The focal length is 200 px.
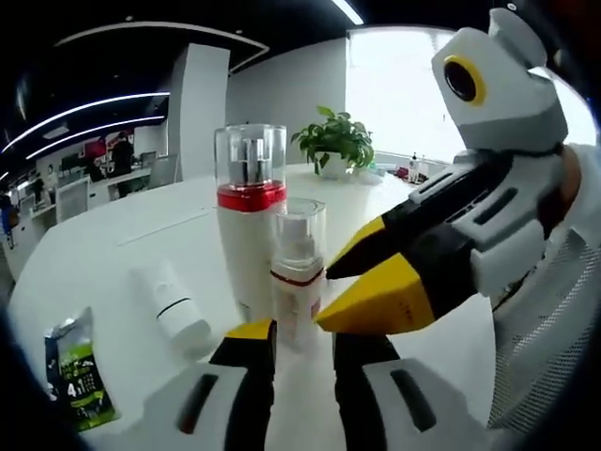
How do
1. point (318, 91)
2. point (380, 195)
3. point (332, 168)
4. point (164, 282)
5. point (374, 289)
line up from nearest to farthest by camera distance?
point (374, 289) < point (164, 282) < point (380, 195) < point (332, 168) < point (318, 91)

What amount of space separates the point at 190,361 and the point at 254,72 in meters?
3.84

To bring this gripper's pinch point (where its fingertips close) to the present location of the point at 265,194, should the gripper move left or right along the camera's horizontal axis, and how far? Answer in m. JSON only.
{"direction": "left", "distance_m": 0.019}

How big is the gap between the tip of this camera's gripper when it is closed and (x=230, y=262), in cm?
5.4

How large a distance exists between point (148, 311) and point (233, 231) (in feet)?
0.54

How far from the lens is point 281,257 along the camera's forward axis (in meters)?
0.11

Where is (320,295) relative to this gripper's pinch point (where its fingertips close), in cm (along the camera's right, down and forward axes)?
(1.4, -0.3, 0.5)

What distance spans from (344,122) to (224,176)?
34.16 inches

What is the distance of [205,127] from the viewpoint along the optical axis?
89.67 inches

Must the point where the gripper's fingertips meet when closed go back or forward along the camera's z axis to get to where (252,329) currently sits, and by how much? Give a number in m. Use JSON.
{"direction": "back", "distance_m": 0.039}

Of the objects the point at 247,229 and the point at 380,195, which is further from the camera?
the point at 380,195

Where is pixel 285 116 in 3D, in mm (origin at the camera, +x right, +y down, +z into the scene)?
(-286, -1584, 2579)

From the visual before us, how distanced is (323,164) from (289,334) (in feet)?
2.62

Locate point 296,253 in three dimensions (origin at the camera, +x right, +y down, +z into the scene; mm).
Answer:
(-4, 15, 105)

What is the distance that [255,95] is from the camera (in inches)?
108.28

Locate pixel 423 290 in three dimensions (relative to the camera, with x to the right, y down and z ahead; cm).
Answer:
(3.7, 2.0, 5.1)

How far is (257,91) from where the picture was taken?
8.902 feet

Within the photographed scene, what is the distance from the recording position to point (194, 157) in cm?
231.3

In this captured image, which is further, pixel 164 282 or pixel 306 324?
pixel 164 282

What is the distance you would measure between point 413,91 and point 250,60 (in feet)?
9.37

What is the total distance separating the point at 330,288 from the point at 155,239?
330 millimetres

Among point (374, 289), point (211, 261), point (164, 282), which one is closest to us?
point (374, 289)

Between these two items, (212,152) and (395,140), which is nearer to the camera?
(395,140)

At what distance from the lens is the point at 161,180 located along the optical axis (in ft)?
5.13

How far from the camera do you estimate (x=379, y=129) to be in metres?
2.01

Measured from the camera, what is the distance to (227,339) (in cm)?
7.5

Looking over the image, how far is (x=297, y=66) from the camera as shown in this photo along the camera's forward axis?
221.7 centimetres
